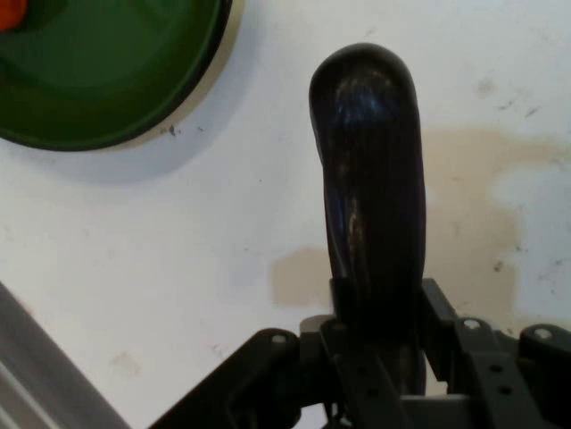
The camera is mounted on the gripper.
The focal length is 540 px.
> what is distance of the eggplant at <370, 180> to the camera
6.3 inches
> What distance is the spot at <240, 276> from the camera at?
14.0 inches
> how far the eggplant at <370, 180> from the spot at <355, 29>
6.1 inches
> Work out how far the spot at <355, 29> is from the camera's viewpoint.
11.3 inches
